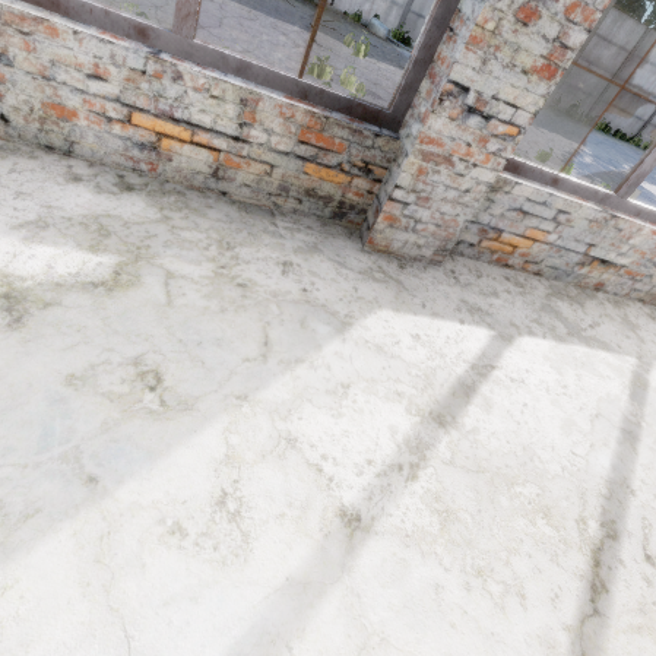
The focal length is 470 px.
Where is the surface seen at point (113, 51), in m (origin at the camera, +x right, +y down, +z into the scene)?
(-1.05, -1.37, 2.26)

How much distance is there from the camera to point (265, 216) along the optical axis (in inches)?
115

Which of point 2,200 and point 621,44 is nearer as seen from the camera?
point 2,200

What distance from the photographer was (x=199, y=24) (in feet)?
28.3

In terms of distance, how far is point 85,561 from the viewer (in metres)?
1.47

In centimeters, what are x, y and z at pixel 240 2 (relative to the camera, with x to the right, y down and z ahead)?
(-213, -797, 1083)

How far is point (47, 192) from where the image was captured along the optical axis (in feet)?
7.91

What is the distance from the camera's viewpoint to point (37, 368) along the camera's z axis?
5.89 feet

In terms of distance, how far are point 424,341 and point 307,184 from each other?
1218 mm

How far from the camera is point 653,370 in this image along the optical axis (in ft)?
10.9

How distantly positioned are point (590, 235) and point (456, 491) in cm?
247

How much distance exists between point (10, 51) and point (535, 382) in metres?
3.23

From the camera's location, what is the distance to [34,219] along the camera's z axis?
2.26m

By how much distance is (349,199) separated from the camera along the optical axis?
9.84ft

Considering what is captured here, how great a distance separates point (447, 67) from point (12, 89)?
221 cm

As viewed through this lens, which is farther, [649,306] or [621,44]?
[621,44]

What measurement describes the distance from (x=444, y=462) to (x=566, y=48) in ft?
7.10

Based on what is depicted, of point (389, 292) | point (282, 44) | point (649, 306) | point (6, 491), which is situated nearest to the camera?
point (6, 491)

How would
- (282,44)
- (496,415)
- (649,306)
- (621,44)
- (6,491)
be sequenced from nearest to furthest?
(6,491) < (496,415) < (649,306) < (282,44) < (621,44)

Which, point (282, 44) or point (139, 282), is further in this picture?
point (282, 44)

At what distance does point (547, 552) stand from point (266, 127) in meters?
2.51

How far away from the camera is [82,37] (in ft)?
7.25

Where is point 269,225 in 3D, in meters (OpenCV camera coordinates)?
(-0.35, -0.64, 2.87)
